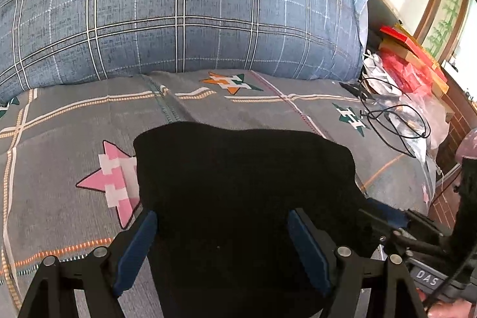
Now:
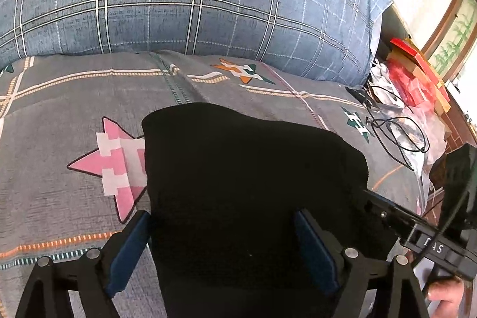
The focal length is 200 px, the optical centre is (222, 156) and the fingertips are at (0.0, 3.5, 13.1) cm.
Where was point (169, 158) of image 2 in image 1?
[156, 173]
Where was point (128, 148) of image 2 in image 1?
[125, 166]
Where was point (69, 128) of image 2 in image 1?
[74, 152]
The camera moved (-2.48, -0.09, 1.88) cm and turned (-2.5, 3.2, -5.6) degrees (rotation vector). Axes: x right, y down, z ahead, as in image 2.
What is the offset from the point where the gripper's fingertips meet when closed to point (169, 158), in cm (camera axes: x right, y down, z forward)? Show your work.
Same point in image 1: (156, 173)
Lens distortion: small
Without the rotation = (156, 173) rotated by (2.5, -3.2, 5.6) degrees = (143, 157)
Disparity in x = 143 - 169 = -26 px
Pixels from centre = 143 - 222 = -79 px
Depth = (focal length · move right - pixels from centre · move ahead) / disparity = (200 · (-2.48) - (-79) · 1.88) / (-26) = (-496 - (-148.52)) / (-26) = -347.48 / (-26) = 13.4 cm
Right of the camera = (x - centre x) · depth / focal length = (169 - 222) · 13.4 / 200 = -3.6 cm
Down from the camera = (y - centre y) · depth / focal length = (158 - 156) · 13.4 / 200 = 0.1 cm
From the fingertips = (right, down, depth) - fingertips = (-3.6, 0.1, 13.4) - (0.0, 3.5, 13.1) = (-3.6, -3.4, 0.3) cm
Is that point where the fingertips would close? no
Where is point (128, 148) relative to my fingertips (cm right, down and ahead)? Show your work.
Same point in image 1: (125, 166)
Lens distortion: too large to triangulate
Depth ≈ 15.6 cm
Right of the camera ≈ -8.0 cm
Down from the camera ≈ -0.7 cm
From the fingertips = (right, down, depth) - fingertips = (-8.0, -0.7, 15.6) - (0.0, 3.5, 13.1) = (-8.0, -4.2, 2.5) cm
Is that point where the fingertips would close? no
